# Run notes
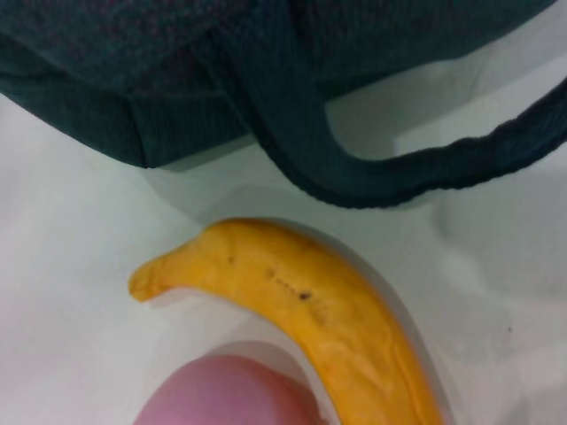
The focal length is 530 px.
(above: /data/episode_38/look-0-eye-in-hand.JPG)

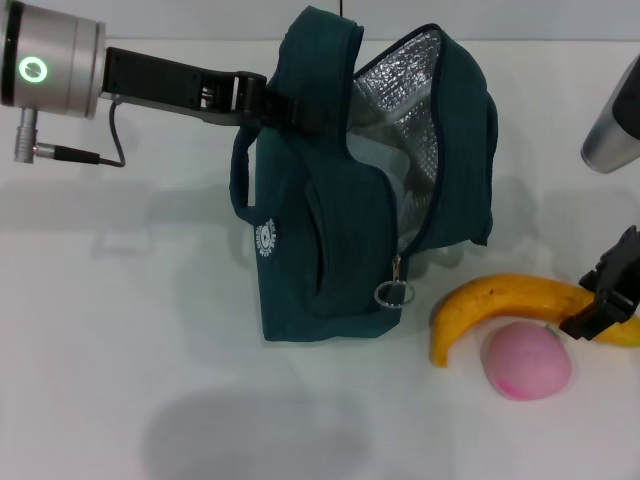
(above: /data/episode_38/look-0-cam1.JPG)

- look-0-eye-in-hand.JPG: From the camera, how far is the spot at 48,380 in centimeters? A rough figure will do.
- 23 cm
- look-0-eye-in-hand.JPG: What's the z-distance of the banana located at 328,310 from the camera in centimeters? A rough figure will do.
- 18 cm
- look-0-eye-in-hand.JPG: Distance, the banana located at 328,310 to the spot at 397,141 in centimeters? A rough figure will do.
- 10 cm
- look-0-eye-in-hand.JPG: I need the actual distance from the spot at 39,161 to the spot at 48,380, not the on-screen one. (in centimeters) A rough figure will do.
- 10 cm
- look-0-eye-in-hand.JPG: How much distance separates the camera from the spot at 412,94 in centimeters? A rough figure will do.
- 25 cm
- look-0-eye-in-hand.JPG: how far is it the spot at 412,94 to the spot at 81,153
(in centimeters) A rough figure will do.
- 16 cm
